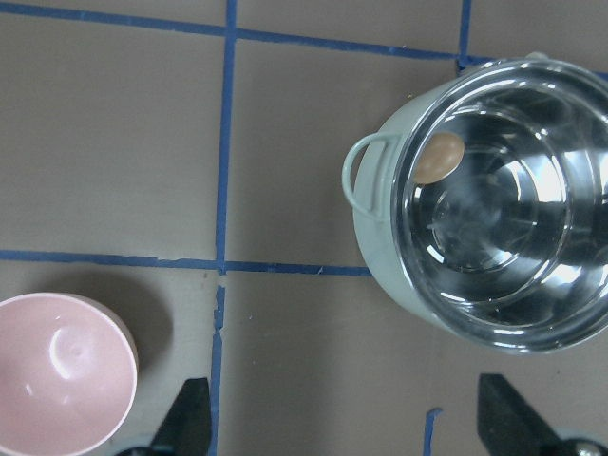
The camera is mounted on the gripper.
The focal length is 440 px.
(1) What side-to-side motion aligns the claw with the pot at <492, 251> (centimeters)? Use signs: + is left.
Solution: -17.3
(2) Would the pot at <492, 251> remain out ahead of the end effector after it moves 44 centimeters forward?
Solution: No.
